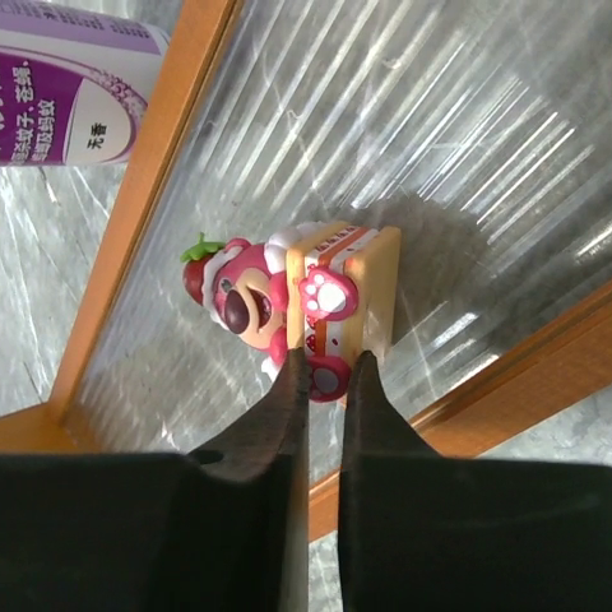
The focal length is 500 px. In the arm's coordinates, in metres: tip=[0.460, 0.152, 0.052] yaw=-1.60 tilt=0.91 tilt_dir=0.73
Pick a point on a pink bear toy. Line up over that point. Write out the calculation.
Pink bear toy: pixel (273, 300)
Spot straight below the gripper: (392, 341)
Offset right in the image ~ -0.014 m
Offset up in the image ~ 0.020 m
Image right, in the arm's axes = (cos(yaw), sin(yaw)) = (cos(-1.60), sin(-1.60)) = (-0.029, -1.000)
Image up, in the arm's axes = (-sin(yaw), cos(yaw)) = (1.000, -0.029)
Move = offset right * image right + offset up * image up = -0.014 * (-0.029, -1.000) + 0.020 * (1.000, -0.029) = (0.020, 0.013) m
New position = tip + move = (0.460, 0.152) + (0.020, 0.013) = (0.480, 0.165) m
Distance to move = sqrt(0.020**2 + 0.013**2) = 0.024 m
Already lined up (within 0.02 m)? 0.024 >= 0.02, so no
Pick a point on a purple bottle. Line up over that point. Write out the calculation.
Purple bottle: pixel (43, 107)
Spot straight below the gripper: (392, 341)
Offset right in the image ~ -0.127 m
Offset up in the image ~ 0.079 m
Image right, in the arm's axes = (cos(yaw), sin(yaw)) = (cos(-1.60), sin(-1.60)) = (-0.029, -1.000)
Image up, in the arm's axes = (-sin(yaw), cos(yaw)) = (1.000, -0.029)
Move = offset right * image right + offset up * image up = -0.127 * (-0.029, -1.000) + 0.079 * (1.000, -0.029) = (0.083, 0.125) m
New position = tip + move = (0.460, 0.152) + (0.083, 0.125) = (0.543, 0.277) m
Distance to move = sqrt(0.083**2 + 0.125**2) = 0.150 m
Already lined up (within 0.02 m)? 0.150 >= 0.02, so no
